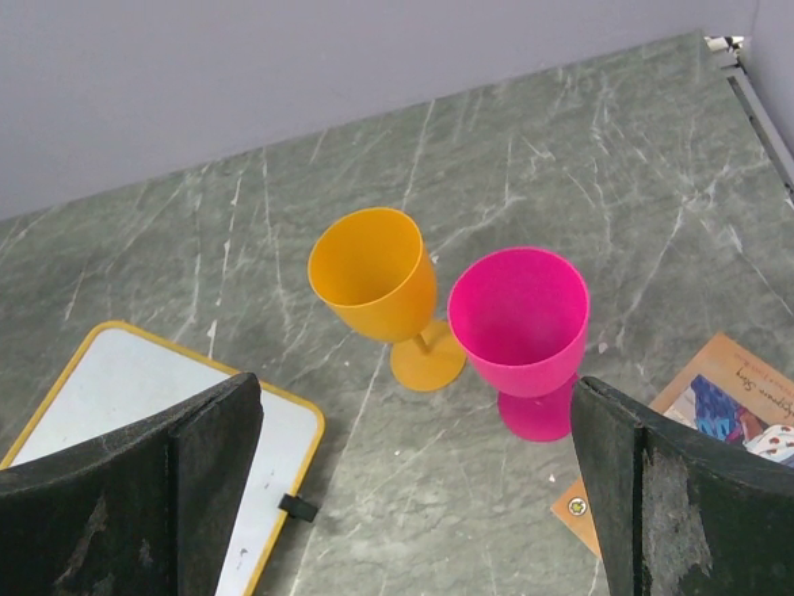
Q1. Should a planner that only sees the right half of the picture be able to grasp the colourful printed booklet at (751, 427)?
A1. yes

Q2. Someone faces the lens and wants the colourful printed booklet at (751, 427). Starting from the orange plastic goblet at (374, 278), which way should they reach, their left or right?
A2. left

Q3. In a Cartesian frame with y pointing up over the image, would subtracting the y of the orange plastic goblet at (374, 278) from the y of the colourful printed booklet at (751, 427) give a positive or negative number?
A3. negative

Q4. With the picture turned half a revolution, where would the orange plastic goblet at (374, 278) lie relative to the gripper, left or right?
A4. right

